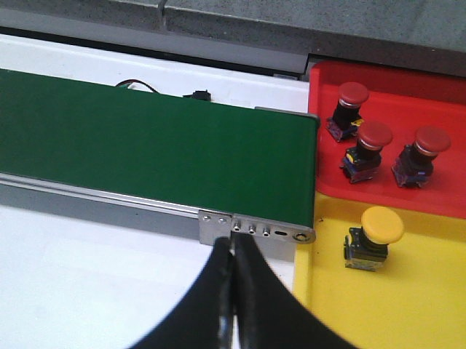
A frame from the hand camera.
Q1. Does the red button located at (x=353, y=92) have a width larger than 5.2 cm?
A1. no

